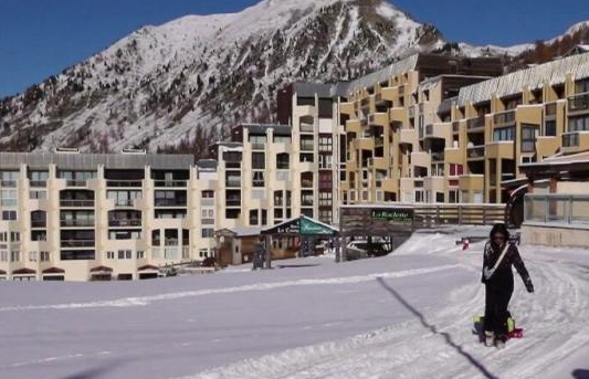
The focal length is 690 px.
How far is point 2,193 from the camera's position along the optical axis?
62109mm

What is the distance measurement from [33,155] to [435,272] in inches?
2142

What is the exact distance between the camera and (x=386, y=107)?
64.5 meters

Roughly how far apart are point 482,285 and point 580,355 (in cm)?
648

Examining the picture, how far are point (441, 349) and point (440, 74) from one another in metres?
55.2

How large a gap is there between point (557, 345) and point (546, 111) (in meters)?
37.3

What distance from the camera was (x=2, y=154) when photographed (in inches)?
2497

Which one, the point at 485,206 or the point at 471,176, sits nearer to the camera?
the point at 485,206

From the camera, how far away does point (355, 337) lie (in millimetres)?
9242

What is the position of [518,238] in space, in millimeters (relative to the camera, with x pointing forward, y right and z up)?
(25046, 8309, -1802)

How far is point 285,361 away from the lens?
26.4 ft

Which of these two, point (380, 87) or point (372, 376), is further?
point (380, 87)

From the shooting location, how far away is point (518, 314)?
428 inches

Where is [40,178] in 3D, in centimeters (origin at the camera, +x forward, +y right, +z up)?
(6398, -2318, 101)

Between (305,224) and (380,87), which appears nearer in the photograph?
(305,224)

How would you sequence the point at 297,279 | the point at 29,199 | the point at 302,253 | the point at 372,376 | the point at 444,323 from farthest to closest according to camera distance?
the point at 29,199 → the point at 302,253 → the point at 297,279 → the point at 444,323 → the point at 372,376

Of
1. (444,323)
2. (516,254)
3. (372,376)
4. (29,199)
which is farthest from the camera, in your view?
(29,199)

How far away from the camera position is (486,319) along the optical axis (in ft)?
28.7

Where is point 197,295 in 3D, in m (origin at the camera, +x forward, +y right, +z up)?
(14.75, -2.07, -2.26)

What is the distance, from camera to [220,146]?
227ft

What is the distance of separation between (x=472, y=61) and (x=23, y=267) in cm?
4456

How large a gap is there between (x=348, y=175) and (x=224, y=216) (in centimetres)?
1324

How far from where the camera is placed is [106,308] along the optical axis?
12.9 m
